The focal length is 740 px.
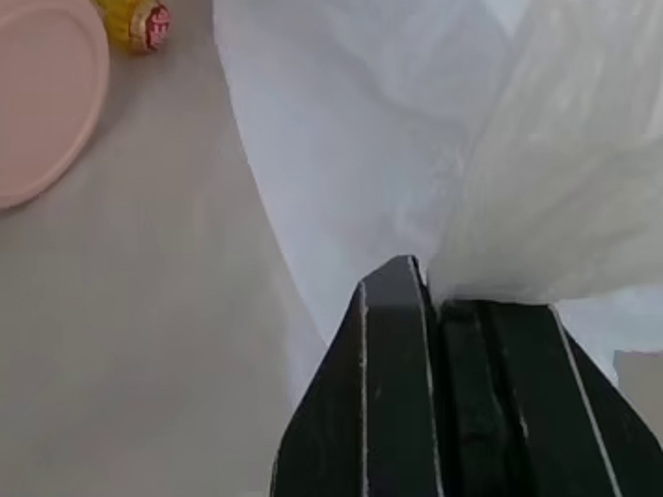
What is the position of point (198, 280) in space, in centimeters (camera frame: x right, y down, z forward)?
(-4.1, 1.0, 23.2)

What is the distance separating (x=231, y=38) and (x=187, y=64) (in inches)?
1.60

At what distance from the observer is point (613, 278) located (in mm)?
78

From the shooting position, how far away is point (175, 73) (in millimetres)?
281

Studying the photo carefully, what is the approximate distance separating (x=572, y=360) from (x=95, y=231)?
0.661 ft

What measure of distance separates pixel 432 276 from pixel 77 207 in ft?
0.65

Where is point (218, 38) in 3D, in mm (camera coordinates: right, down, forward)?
(-40, -75, 260)

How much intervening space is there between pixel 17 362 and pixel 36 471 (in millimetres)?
35

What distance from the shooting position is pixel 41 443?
0.20 m

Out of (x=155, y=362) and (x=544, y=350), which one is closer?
(x=544, y=350)

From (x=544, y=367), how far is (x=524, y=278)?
0.01 meters

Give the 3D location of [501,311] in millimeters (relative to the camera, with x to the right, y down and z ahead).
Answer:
(16, 6, 71)

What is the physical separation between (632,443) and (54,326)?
19.2 cm

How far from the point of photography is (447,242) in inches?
2.97

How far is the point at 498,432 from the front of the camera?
6.3 centimetres

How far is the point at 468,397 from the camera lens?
0.07 m

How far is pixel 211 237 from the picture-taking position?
0.791ft

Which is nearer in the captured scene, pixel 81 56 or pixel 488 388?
pixel 488 388

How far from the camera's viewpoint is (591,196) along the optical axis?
2.98 inches

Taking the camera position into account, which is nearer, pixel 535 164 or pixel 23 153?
pixel 535 164

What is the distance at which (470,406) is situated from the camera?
6.4 centimetres
